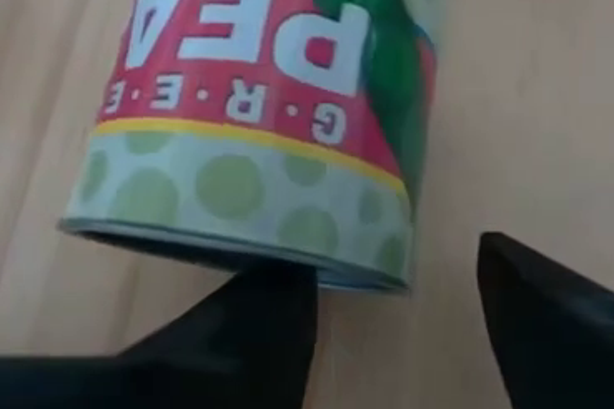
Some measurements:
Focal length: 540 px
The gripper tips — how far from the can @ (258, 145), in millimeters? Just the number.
48
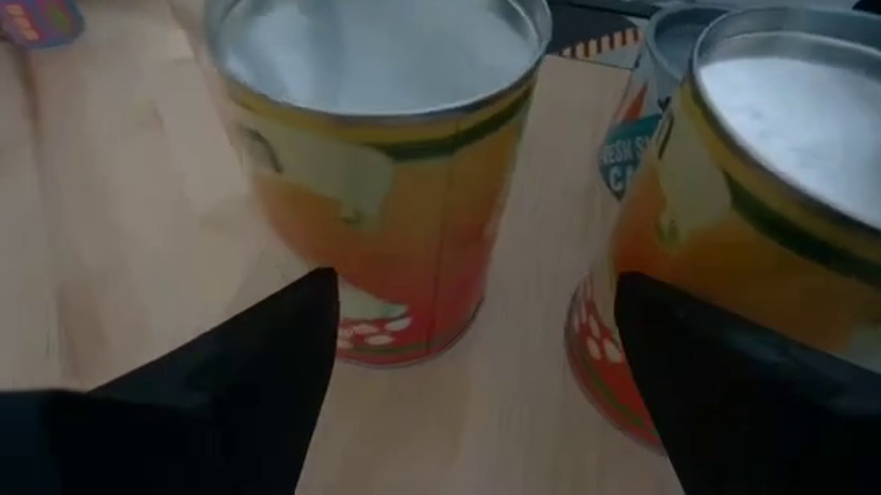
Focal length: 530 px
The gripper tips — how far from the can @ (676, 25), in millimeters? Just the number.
150
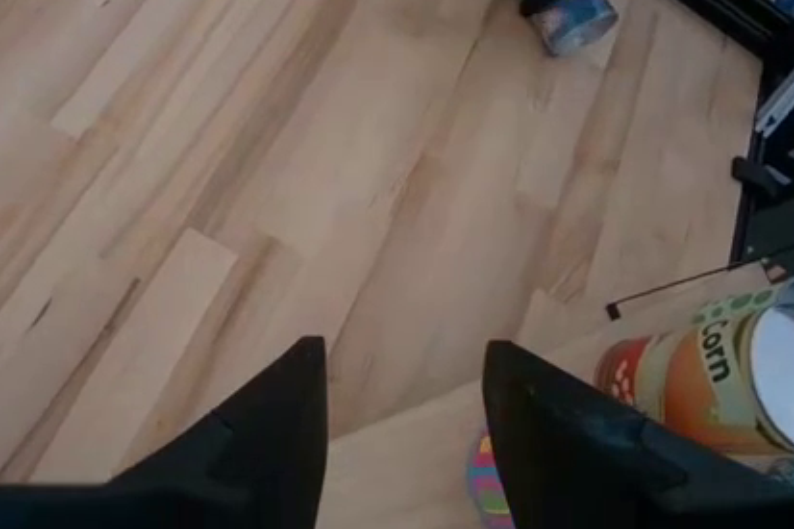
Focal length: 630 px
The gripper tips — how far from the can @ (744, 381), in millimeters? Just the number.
227
